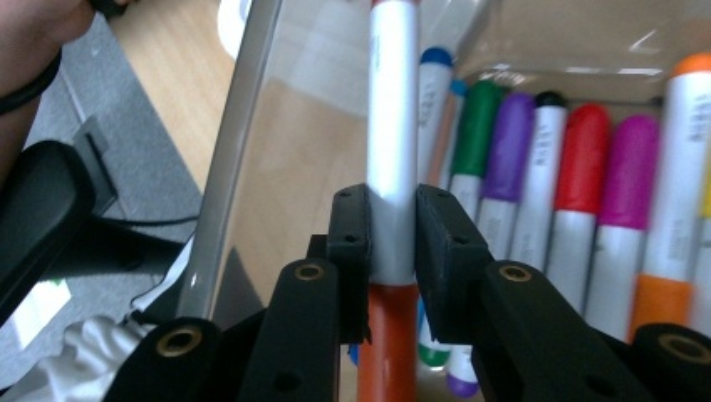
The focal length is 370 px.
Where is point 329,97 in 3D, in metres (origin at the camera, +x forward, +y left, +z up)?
(0.218, 0.015, 0.061)

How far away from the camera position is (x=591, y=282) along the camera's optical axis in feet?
0.487

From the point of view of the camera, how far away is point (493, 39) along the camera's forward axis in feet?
0.623

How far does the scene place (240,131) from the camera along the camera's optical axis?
0.285 ft

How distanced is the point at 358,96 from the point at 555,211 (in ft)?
0.393

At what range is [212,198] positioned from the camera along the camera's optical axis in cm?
8.7

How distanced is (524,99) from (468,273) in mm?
114

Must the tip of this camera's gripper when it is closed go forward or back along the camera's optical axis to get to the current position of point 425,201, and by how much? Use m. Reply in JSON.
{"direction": "back", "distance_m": 0.018}

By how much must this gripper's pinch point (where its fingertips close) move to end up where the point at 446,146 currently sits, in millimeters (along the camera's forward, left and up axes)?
(59, -34, 32)

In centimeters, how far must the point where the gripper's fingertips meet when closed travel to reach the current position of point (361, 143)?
10.4

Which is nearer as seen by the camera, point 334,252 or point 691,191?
point 334,252

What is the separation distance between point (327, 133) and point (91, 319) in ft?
0.845

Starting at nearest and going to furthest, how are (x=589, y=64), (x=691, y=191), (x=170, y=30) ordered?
(x=691, y=191), (x=589, y=64), (x=170, y=30)

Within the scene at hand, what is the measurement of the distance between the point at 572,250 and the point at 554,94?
6.9 centimetres

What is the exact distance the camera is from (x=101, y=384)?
0.846 ft

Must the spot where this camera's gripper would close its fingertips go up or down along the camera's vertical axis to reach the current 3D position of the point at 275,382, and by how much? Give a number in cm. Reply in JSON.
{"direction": "down", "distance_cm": 1.8}

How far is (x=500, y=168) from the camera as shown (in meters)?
0.158

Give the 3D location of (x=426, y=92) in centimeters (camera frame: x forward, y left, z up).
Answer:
(15.0, -3.0, 4.4)

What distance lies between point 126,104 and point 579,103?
1421mm

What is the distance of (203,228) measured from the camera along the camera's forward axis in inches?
3.39

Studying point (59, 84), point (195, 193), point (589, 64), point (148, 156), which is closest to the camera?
point (589, 64)

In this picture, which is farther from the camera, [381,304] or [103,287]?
[103,287]

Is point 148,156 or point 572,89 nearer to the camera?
point 572,89

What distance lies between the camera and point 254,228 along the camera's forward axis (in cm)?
23.3

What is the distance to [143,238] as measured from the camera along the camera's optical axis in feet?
1.505

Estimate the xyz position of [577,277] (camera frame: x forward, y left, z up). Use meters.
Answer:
(0.149, -0.092, -0.032)

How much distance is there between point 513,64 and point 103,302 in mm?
1425
